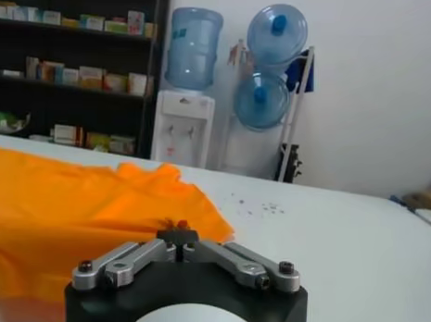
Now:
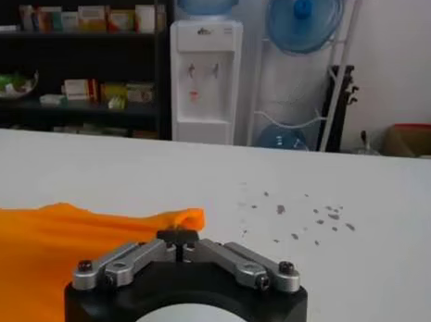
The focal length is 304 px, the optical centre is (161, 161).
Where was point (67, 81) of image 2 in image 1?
[57, 126]
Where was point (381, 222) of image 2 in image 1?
[300, 213]
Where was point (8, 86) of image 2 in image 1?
[3, 122]
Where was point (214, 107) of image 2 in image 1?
[186, 163]
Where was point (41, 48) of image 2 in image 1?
[38, 94]
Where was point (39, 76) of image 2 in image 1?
[31, 117]
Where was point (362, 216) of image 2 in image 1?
[289, 210]
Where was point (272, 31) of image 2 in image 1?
[238, 109]
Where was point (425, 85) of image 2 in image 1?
[352, 168]
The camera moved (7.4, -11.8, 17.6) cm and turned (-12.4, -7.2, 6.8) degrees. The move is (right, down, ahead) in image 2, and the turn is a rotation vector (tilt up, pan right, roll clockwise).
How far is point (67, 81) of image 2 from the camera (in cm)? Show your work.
Match in image 1: (57, 126)
Lens distortion: small
With the camera's turn undone = (57, 126) rotated by (12.4, 7.2, -6.8) degrees = (87, 70)
Parallax in x = 87 − 67 = 20 px
Pixels from centre = 87 − 161 = -74 px
Depth = (focal length × move right − pixels from centre × move ahead) / parallax = (304 × 7.4 − (-74) × 17.6) / 20 = (2249.6 − (-1302.4)) / 20 = 3552 / 20 = 177.6 cm
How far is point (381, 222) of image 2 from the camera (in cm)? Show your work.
Match in image 1: (300, 213)
Lens distortion: small
With the camera's turn undone = (300, 213) rotated by (12.4, 7.2, -6.8) degrees = (350, 128)
Parallax in y = 128 − 222 = -94 px
Pixels from centre = 128 − 161 = -33 px
Depth = (focal length × move down − pixels from centre × move ahead) / parallax = (304 × (-11.8) − (-33) × 17.6) / (-94) = (-3587.2 − (-580.8)) / (-94) = -3006.4 / (-94) = 32.0 cm
